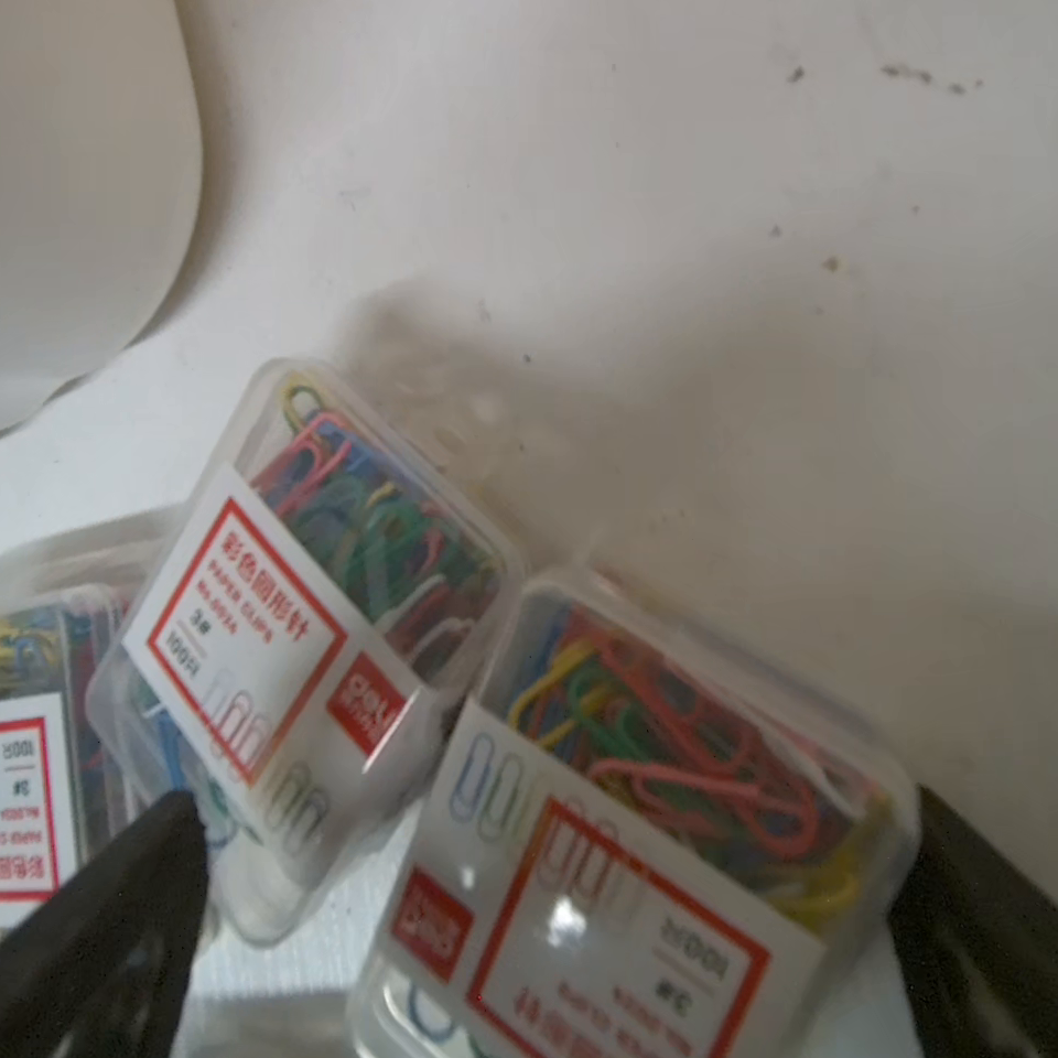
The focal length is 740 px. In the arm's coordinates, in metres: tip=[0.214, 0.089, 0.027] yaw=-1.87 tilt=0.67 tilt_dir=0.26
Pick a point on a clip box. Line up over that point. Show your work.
Clip box: at (639, 834)
Going straight down, the gripper lands at: (537, 840)
Offset right in the picture ~ 0.015 m
Offset up in the picture ~ 0.006 m
Picture right, in the arm's axes = (cos(yaw), sin(yaw)) = (cos(-1.87), sin(-1.87)) = (-0.295, -0.956)
Picture up, in the arm's axes = (-sin(yaw), cos(yaw)) = (0.956, -0.295)
Move = offset right * picture right + offset up * picture up = 0.015 * (-0.295, -0.956) + 0.006 * (0.956, -0.295) = (0.001, -0.016) m
Goal = tip + move = (0.214, 0.089) + (0.001, -0.016) = (0.215, 0.073) m
Length of the move = sqrt(0.001**2 + (-0.016)**2) = 0.016 m
Lined up already (within 0.02 m)? 0.016 < 0.02, so yes
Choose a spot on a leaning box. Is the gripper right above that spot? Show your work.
Leaning box: at (322, 639)
Going straight down, the gripper lands at: (537, 840)
Offset right in the picture ~ -0.030 m
Offset up in the picture ~ 0.022 m
Picture right, in the arm's axes = (cos(yaw), sin(yaw)) = (cos(-1.87), sin(-1.87)) = (-0.295, -0.956)
Picture up, in the arm's axes = (-sin(yaw), cos(yaw)) = (0.956, -0.295)
Move = offset right * picture right + offset up * picture up = -0.030 * (-0.295, -0.956) + 0.022 * (0.956, -0.295) = (0.030, 0.022) m
Goal = tip + move = (0.214, 0.089) + (0.030, 0.022) = (0.244, 0.111) m
Length of the move = sqrt(0.030**2 + 0.022**2) = 0.037 m
Lined up (within 0.02 m)? 0.037 >= 0.02, so no
